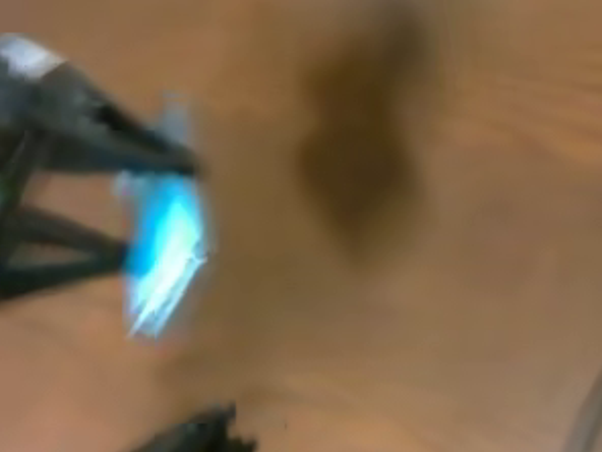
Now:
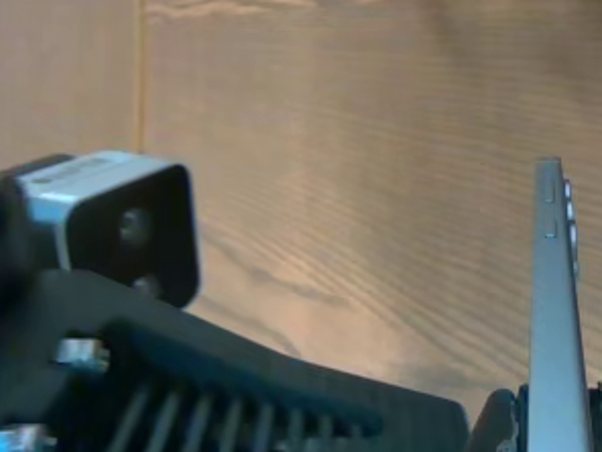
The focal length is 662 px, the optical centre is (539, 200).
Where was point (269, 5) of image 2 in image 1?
[174, 92]
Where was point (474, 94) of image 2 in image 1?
[290, 172]
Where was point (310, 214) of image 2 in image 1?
hidden
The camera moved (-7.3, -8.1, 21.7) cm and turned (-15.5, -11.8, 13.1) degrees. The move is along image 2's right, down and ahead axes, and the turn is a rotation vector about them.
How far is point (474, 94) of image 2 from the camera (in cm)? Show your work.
In image 1: (290, 172)
Lens distortion: small
With the camera's turn undone = (290, 172) rotated by (15.5, 11.8, -13.1) degrees = (410, 36)
Shift in x = 410 - 474 = -64 px
Pixels from centre = 410 - 539 = -129 px
Depth = (focal length · move right - pixels from centre · move ahead) / shift = (662 · (-7.3) - (-129) · 21.7) / (-64) = (-4832.6 - (-2799.3)) / (-64) = -2033.3 / (-64) = 31.8 cm
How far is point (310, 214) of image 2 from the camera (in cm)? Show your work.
In image 1: hidden, so can't triangulate
Depth ≈ 43.3 cm
